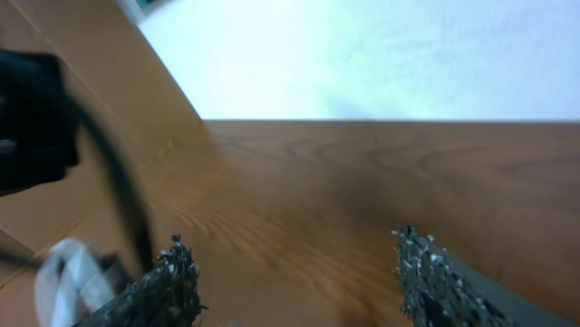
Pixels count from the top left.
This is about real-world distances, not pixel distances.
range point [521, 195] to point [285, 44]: 467 millimetres
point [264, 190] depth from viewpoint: 565 millimetres
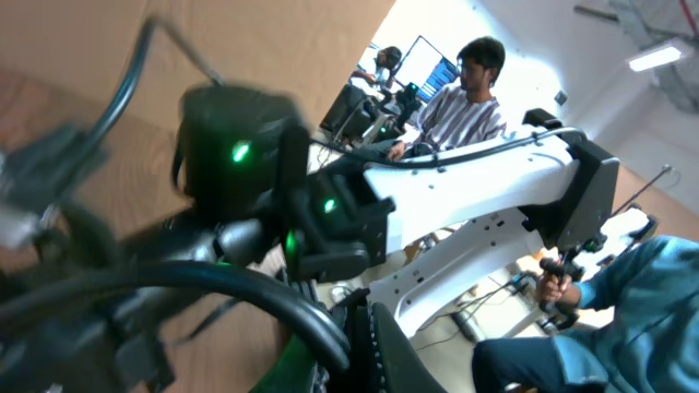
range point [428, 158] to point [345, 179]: 74 millimetres
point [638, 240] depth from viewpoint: 1151 millimetres
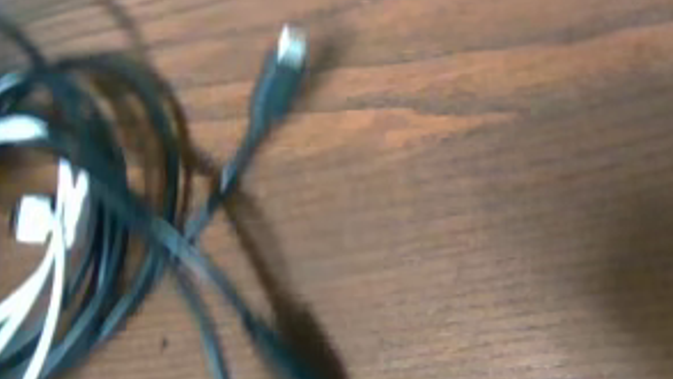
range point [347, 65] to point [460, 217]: 67 millimetres
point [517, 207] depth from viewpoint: 210 millimetres
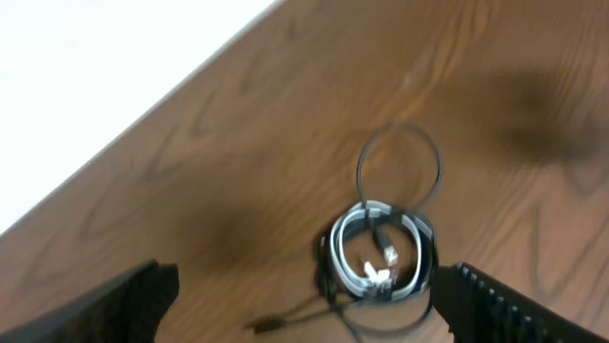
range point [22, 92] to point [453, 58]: 579 millimetres
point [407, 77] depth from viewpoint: 465 millimetres
